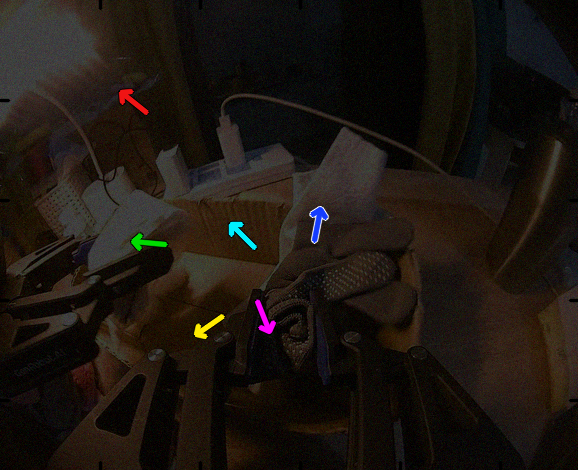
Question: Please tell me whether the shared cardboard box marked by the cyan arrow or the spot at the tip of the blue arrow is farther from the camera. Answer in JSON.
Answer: {"estimate": "shared cardboard box marked by the cyan arrow"}

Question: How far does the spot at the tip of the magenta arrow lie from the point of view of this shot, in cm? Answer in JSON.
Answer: {"estimate_cm": 10.3}

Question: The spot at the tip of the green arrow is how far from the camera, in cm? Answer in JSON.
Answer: {"estimate_cm": 10.0}

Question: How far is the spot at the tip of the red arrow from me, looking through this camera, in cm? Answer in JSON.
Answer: {"estimate_cm": 25.0}

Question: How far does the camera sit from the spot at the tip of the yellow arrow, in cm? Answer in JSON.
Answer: {"estimate_cm": 15.9}

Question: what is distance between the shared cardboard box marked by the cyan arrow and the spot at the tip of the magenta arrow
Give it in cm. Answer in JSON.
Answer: {"estimate_cm": 10.1}

